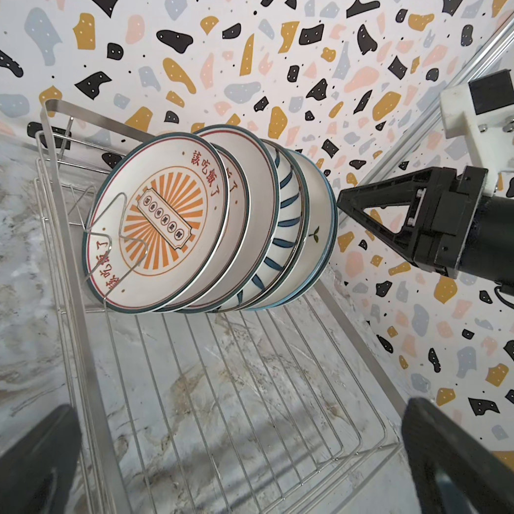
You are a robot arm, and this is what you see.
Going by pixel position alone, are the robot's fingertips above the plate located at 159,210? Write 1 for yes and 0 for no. 0.
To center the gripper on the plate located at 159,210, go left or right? Left.
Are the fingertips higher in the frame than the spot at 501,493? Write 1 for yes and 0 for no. 1.
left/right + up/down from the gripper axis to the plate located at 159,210 Left: 8.4 centimeters and down: 4.8 centimeters.
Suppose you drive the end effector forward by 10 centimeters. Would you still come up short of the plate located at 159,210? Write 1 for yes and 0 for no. 1
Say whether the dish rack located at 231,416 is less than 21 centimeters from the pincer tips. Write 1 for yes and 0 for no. 0
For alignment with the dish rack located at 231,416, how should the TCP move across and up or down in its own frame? Left: 0.9 centimeters and down: 23.1 centimeters.
